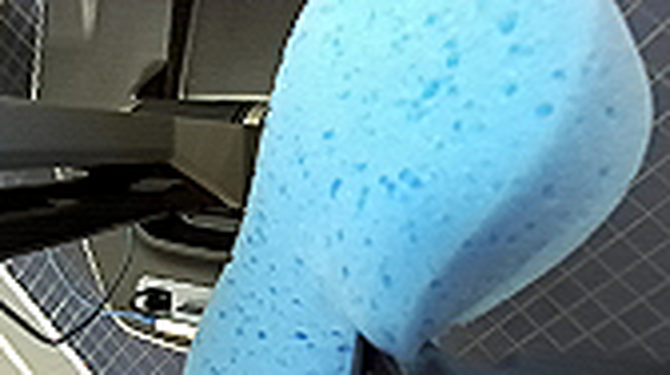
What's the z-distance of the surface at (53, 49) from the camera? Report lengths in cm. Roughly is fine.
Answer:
Close to 48cm.
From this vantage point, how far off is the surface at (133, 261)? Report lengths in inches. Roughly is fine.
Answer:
It's roughly 18in from the lens.
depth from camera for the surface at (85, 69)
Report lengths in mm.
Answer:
About 468mm from the camera.
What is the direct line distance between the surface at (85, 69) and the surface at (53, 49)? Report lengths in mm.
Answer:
About 63mm.
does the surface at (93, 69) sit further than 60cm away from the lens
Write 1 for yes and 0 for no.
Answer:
0
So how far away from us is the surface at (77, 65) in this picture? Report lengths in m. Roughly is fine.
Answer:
That's 0.47m.
